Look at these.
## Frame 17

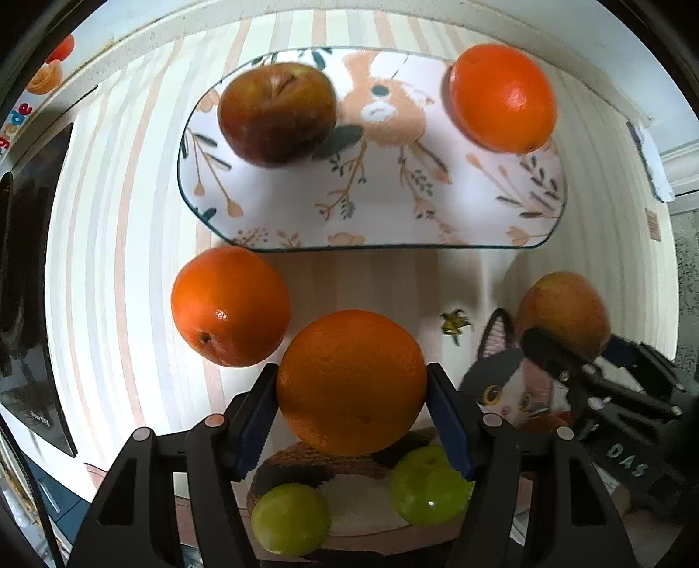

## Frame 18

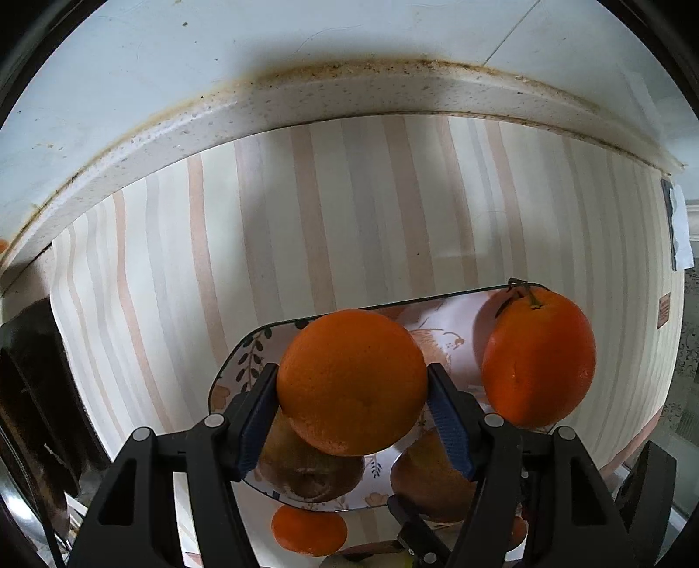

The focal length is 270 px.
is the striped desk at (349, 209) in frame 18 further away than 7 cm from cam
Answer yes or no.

yes

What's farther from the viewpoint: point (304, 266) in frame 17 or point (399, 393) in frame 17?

point (304, 266) in frame 17

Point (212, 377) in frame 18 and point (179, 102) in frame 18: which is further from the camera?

point (212, 377) in frame 18

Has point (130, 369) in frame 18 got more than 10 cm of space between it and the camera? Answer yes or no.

yes

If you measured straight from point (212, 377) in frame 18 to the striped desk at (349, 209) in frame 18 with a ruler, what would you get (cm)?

15.1

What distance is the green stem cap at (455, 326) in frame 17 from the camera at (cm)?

16.8

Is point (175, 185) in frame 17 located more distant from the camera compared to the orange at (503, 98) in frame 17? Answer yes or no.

yes

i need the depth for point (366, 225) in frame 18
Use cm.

16.3

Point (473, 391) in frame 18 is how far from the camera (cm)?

16.9

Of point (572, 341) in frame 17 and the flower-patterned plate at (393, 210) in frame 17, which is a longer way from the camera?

flower-patterned plate at (393, 210) in frame 17

